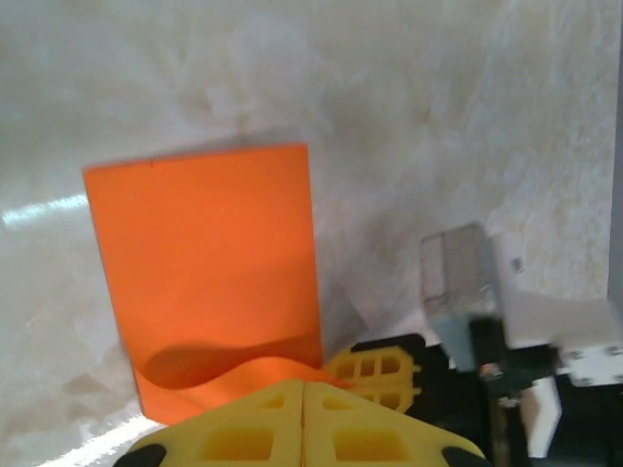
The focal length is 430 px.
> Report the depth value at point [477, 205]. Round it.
Its depth is about 32 cm.
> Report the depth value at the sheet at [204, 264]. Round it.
Its depth is about 18 cm.
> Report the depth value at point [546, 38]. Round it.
Its depth is about 37 cm.
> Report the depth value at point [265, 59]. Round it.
Its depth is about 19 cm.
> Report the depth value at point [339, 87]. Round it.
Its depth is about 22 cm.
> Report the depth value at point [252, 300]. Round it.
Its depth is about 20 cm.
